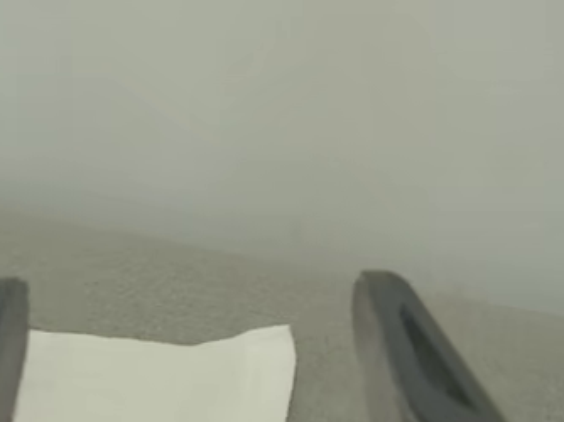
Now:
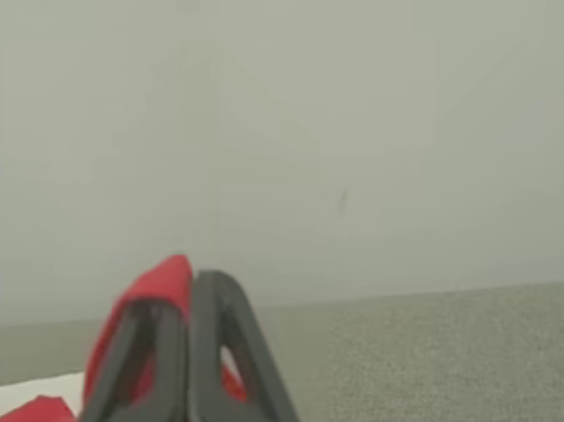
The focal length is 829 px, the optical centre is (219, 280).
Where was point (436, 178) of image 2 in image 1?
out of view
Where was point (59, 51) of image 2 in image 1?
out of view
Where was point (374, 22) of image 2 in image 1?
out of view
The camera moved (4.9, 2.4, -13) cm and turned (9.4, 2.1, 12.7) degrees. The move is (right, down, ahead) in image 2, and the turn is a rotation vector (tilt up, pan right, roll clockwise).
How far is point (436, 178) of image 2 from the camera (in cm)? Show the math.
In image 1: out of view, so can't triangulate
Estimated depth ≈ 58.4 cm
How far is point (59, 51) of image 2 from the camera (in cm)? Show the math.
In image 1: out of view, so can't triangulate
Estimated depth ≈ 62.4 cm
